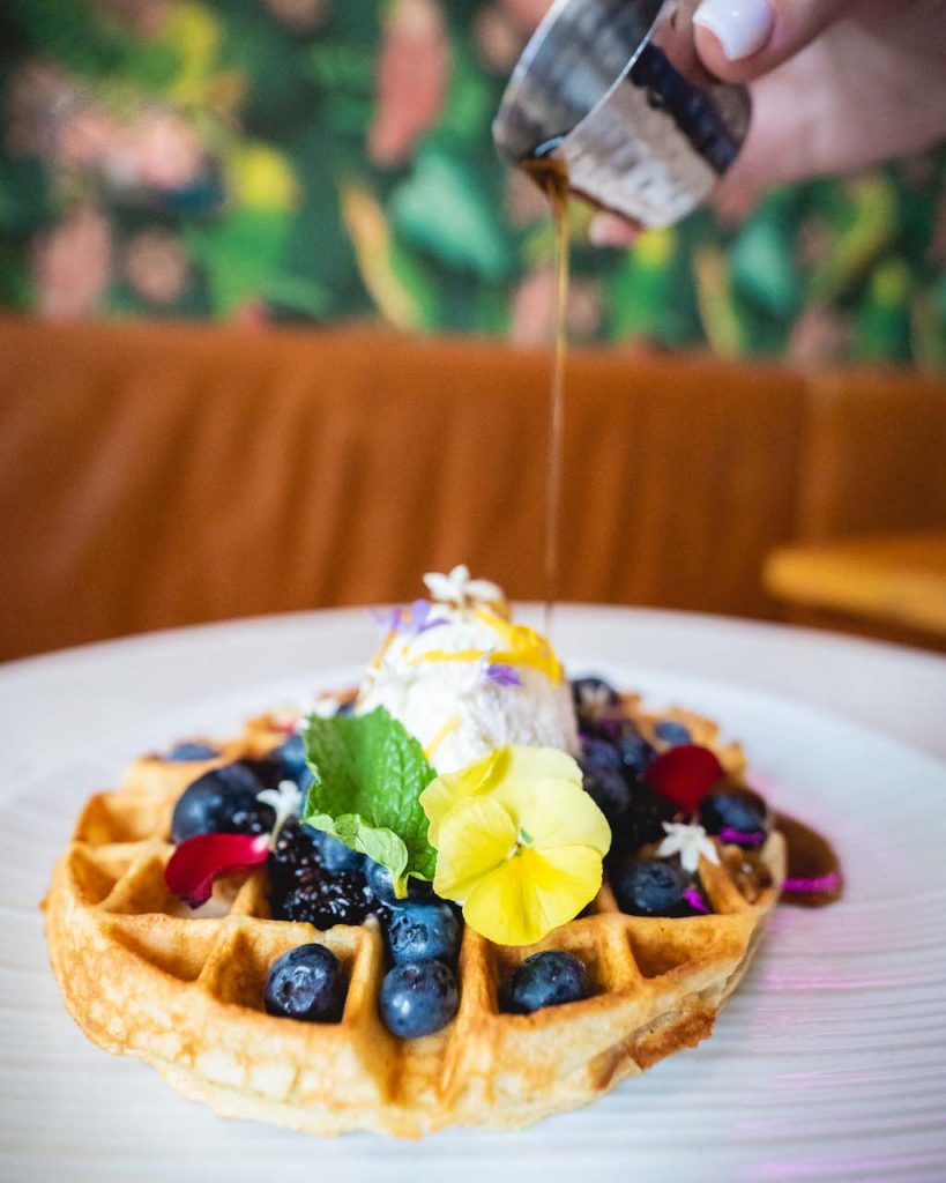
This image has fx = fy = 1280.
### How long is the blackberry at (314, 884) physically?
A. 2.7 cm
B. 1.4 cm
A

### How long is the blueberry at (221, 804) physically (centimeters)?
2.5 cm

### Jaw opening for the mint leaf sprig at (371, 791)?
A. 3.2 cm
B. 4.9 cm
A

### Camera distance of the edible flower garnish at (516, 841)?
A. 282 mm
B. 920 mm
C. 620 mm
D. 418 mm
A

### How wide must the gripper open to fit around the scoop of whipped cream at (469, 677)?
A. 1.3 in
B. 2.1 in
B

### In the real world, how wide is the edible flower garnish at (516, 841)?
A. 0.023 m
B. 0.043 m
B

